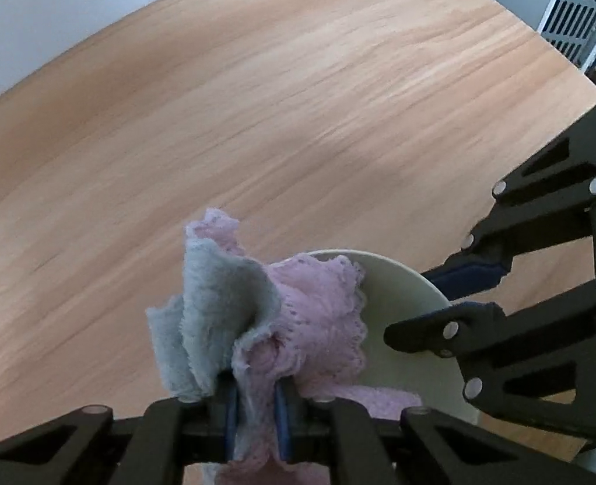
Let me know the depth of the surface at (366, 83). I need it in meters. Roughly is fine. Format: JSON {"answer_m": 0.30}
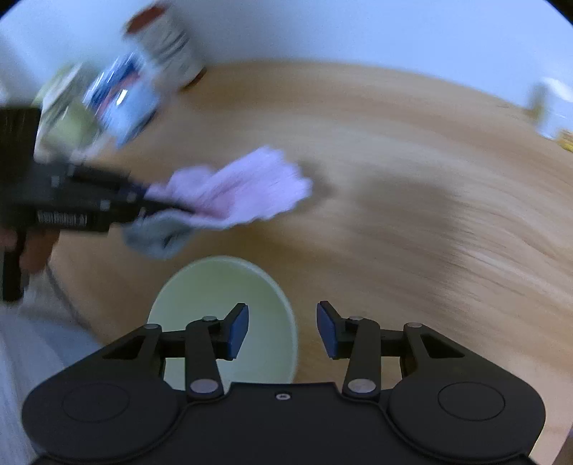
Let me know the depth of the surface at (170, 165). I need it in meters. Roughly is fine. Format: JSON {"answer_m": 0.35}
